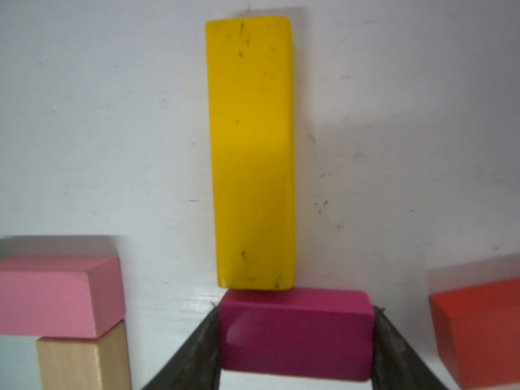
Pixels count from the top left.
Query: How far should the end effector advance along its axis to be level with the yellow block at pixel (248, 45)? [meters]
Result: 0.028 meters.
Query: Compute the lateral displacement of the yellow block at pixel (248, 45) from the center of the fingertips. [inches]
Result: Left 0.8 inches.
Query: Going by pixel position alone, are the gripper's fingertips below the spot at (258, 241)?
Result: Yes.
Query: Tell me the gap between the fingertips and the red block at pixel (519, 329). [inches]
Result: 3.1 inches.
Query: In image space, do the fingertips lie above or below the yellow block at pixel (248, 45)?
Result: Below.
